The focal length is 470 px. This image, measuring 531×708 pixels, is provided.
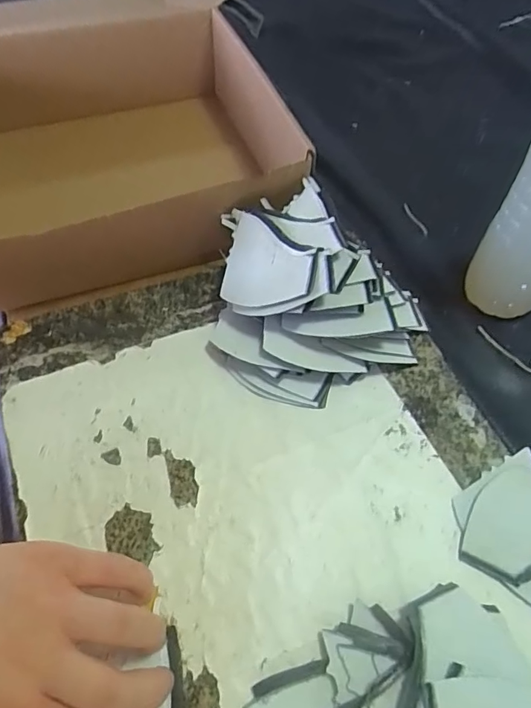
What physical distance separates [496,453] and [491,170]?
342mm

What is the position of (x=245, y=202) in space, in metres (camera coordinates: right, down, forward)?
(-0.016, -0.112, 0.375)

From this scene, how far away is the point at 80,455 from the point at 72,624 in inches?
4.79

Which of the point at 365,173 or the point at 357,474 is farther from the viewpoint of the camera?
the point at 365,173

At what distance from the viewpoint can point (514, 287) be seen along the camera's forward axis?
0.38 m

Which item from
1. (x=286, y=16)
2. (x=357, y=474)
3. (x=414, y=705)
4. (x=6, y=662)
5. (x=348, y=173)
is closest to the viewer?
(x=6, y=662)

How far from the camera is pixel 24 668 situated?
0.18m

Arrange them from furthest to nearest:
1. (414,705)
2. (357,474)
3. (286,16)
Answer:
(286,16) → (357,474) → (414,705)

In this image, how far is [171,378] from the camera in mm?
333

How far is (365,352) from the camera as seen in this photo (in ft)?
1.06

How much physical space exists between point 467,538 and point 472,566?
0.051 feet

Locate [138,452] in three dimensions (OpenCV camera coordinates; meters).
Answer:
(-0.083, 0.065, 0.298)

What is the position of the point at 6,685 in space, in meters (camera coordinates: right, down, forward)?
(-0.108, 0.138, 0.179)

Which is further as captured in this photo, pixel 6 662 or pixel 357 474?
pixel 357 474

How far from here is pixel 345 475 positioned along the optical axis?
29.2cm

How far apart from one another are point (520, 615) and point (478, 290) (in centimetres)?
25.1

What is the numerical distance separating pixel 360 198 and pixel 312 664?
42.2 cm

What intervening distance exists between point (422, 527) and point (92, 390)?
0.23 meters

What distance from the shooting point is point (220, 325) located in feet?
1.15

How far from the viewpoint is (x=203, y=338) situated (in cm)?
34.9

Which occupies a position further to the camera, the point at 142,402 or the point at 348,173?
the point at 348,173

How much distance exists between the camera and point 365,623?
0.24 m

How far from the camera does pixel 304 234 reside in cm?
33.8
